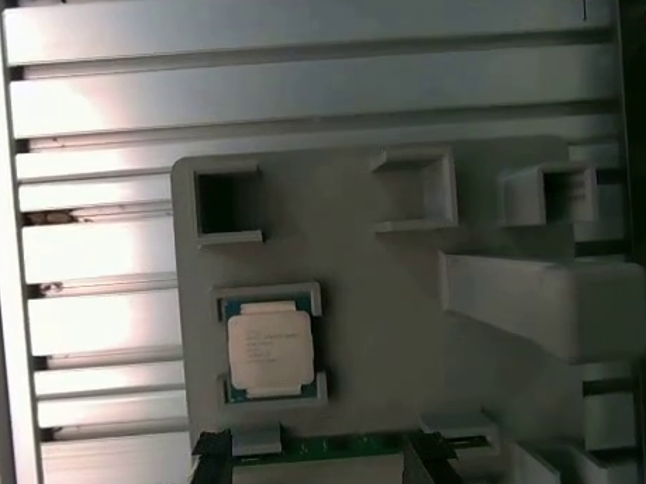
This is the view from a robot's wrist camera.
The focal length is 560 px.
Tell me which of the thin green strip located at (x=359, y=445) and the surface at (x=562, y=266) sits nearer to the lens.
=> The surface at (x=562, y=266).
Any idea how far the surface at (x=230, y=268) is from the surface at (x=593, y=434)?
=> 225 mm.
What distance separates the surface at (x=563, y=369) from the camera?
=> 315 mm.
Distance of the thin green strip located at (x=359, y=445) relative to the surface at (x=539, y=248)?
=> 145 mm.
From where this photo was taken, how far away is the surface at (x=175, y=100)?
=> 297 mm.
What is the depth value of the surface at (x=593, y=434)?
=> 322 mm.
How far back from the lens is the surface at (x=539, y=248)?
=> 313 mm.
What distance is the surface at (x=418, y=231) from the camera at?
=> 305 mm.
